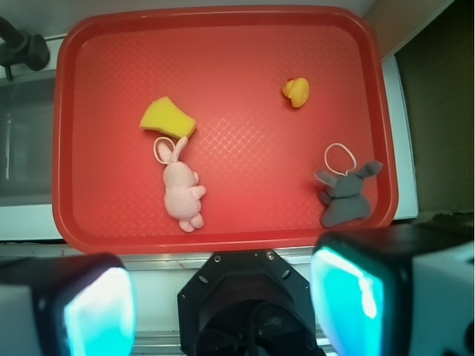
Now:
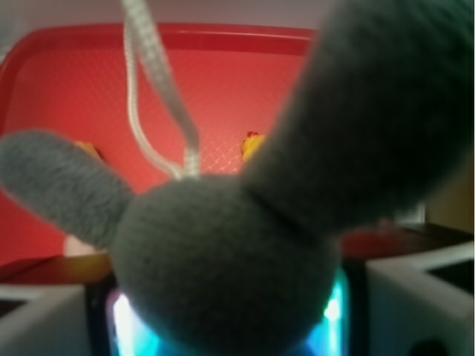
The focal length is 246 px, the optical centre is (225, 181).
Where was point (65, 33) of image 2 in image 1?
[122, 18]
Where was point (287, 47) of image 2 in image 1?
[300, 18]
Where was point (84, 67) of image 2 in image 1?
[143, 45]
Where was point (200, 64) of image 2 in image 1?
[238, 35]
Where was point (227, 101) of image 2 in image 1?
[263, 61]
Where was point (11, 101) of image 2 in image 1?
[76, 78]
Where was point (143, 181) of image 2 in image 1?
[208, 127]
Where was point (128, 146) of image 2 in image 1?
[191, 103]
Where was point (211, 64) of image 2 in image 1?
[246, 34]
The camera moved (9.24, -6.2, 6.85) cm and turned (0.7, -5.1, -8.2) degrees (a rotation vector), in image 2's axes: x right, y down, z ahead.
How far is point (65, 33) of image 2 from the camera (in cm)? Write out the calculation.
In image 1: (122, 18)
Lens distortion: too large to triangulate
Estimated depth ≈ 23.4 cm
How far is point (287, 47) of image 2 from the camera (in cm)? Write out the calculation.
In image 1: (300, 18)
Lens distortion: too large to triangulate
Estimated depth ≈ 22.1 cm
